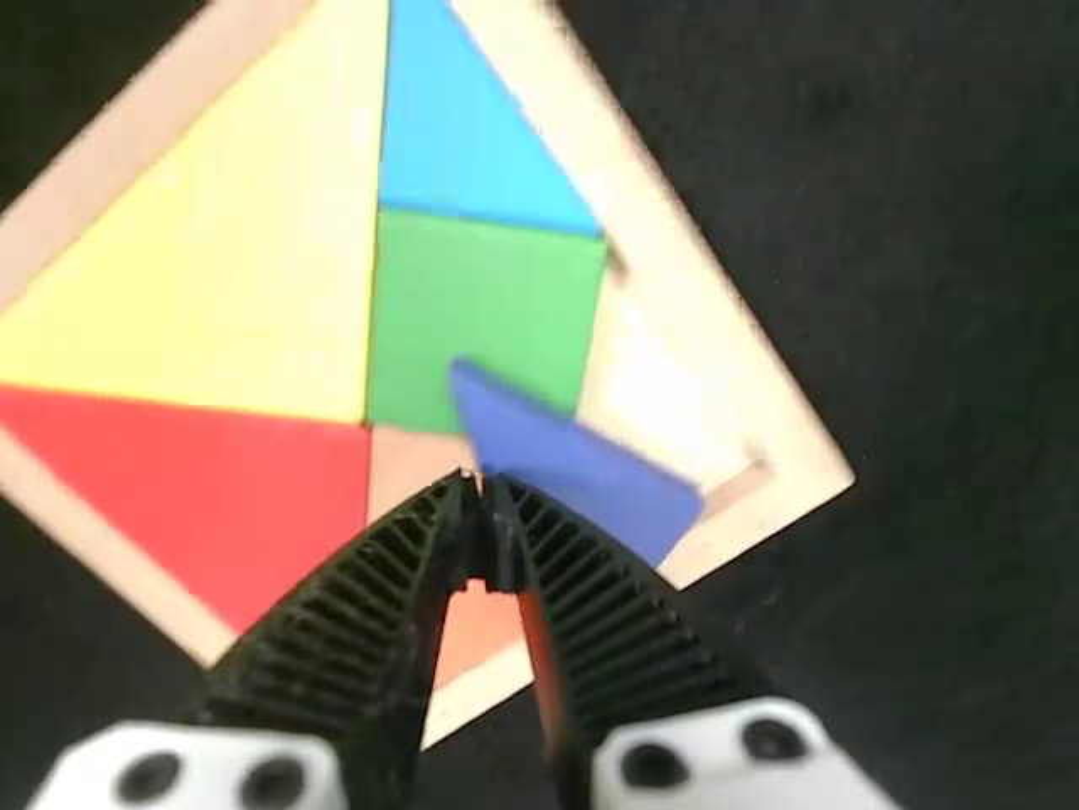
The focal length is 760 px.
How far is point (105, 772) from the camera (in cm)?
7.1
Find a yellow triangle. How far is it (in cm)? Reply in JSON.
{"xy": [221, 272], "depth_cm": 12.5}
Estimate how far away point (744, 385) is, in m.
0.137
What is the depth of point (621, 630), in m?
0.094
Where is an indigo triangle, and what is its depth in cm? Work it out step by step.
Pixel: (582, 475)
Endpoints: (455, 404), (687, 532)
Size in the image = √((687 − 455)² + (532 − 404)²) = 265 px
Real size ≈ 4.9 cm
Distance from the camera = focal length × real size ÷ size in the image = 760 × 4.9 ÷ 265 = 14.1 cm
